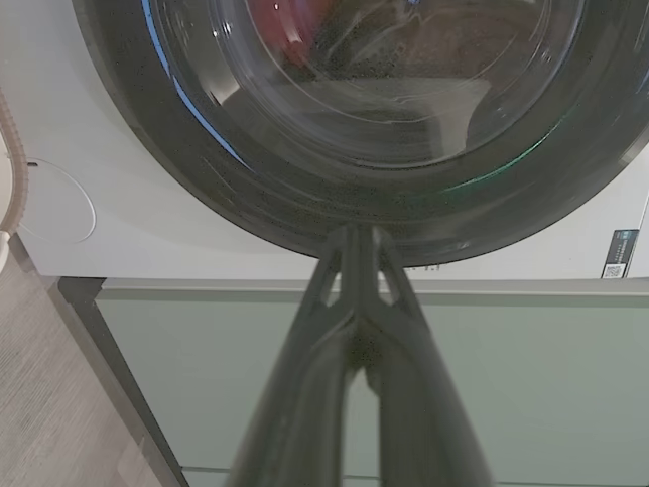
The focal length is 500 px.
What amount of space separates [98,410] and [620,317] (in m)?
0.767

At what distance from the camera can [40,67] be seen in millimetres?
459

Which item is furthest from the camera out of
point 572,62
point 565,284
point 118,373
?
point 118,373

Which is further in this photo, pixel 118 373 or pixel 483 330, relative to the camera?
pixel 118 373

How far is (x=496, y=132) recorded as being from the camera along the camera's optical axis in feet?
1.400

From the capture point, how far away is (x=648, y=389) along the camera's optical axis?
61.0 cm

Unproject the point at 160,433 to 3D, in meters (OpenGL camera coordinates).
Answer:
(-0.260, -0.301, -0.857)

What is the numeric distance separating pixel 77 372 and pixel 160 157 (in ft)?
1.561

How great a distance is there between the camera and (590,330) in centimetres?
55.8

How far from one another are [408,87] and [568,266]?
0.251 meters

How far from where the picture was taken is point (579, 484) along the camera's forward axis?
75.9 cm

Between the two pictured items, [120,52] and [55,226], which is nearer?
[120,52]

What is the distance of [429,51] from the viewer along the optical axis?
16.06 inches

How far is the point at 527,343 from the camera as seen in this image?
57.9 centimetres

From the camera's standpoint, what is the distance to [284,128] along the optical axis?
1.516 ft

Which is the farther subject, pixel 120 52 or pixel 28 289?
pixel 28 289

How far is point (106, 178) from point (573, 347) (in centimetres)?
55.5

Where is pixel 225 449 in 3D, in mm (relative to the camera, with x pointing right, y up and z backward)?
(-155, -325, -847)

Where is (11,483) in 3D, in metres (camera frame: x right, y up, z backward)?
(-0.383, -0.293, -0.669)

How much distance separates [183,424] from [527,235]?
2.038 feet

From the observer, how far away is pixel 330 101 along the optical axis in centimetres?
45.2

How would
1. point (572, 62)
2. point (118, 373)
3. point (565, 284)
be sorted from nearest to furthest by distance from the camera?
point (572, 62), point (565, 284), point (118, 373)

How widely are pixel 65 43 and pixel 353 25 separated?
0.256 m
